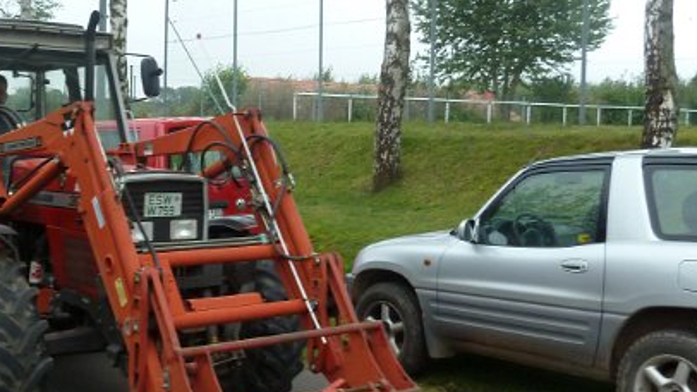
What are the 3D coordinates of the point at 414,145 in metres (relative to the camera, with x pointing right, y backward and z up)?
(1.08, -16.32, 0.85)

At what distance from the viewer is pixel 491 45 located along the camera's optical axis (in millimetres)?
30156

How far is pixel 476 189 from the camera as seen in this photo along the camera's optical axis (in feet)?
46.5

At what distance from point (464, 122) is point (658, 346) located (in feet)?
43.4

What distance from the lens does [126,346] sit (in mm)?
4806

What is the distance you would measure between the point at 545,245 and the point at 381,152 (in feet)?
29.3

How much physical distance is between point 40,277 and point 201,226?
120 cm

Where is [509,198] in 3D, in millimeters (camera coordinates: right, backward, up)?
(1105, -6876, -18)

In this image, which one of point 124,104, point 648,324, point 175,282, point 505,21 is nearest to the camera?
point 175,282

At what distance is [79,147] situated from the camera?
5.17m

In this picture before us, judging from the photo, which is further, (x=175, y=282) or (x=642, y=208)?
(x=642, y=208)

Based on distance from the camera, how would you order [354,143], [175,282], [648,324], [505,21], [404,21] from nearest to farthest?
[175,282], [648,324], [404,21], [354,143], [505,21]

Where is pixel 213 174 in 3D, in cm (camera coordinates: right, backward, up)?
(-89, -624, 14)

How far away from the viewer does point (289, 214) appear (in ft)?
18.7

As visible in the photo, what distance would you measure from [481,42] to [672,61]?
2019 cm

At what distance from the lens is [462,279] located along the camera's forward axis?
685 centimetres

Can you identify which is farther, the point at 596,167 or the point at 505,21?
the point at 505,21

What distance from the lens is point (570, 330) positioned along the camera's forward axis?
6193 millimetres

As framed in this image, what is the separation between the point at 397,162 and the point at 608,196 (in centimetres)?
924

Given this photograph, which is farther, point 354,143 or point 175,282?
point 354,143

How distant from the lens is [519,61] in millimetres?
29268

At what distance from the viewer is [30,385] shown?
485 centimetres

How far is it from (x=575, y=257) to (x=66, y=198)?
3199 mm
